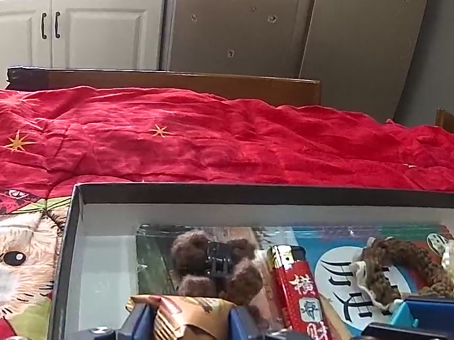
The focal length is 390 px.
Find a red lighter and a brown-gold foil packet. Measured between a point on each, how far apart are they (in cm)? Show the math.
Red lighter: pixel (298, 300), depth ~ 20.0 cm
Brown-gold foil packet: pixel (188, 332), depth ~ 13.4 cm
Offset in the image plane ~ 5.9 cm
Depth offset = 20.0 - 13.4 = 6.6 cm
Straight-line distance = sqrt(offset in the image plane**2 + depth offset**2) = sqrt(5.9**2 + 6.6**2) = 8.9 cm
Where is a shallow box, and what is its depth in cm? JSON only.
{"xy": [69, 265], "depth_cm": 19.0}
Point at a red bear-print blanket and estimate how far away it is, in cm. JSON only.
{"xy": [141, 140], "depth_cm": 34.0}
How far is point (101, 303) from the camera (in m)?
0.201
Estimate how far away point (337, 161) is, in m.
0.367
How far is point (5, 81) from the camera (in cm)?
148.1
